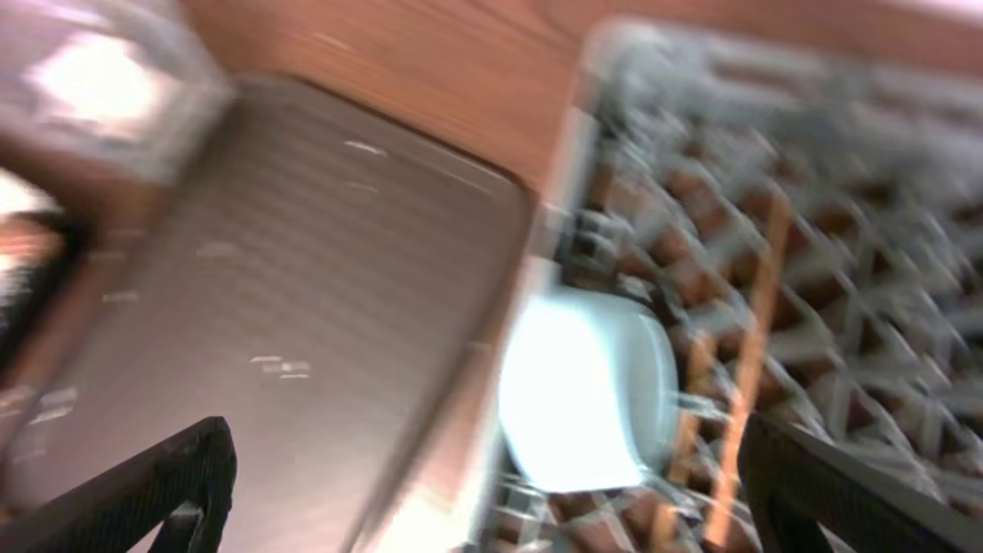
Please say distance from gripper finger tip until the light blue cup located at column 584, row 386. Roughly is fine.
16cm

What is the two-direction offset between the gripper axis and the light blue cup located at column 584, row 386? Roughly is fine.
right: 5cm, then down: 8cm

